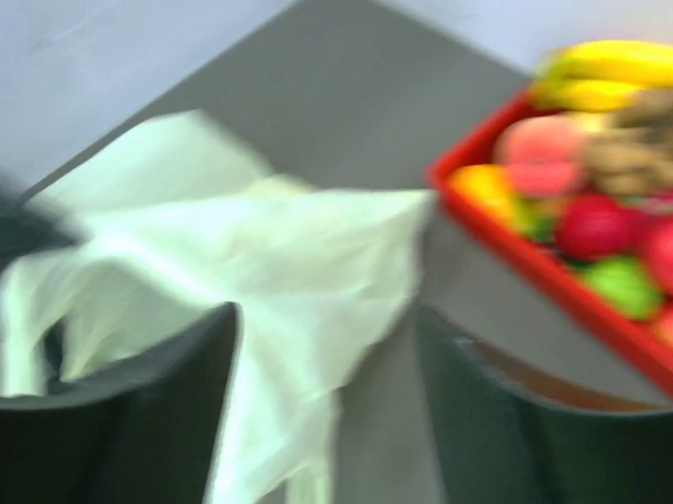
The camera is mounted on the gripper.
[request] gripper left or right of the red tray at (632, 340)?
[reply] left
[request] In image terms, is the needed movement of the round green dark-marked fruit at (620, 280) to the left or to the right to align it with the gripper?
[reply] left
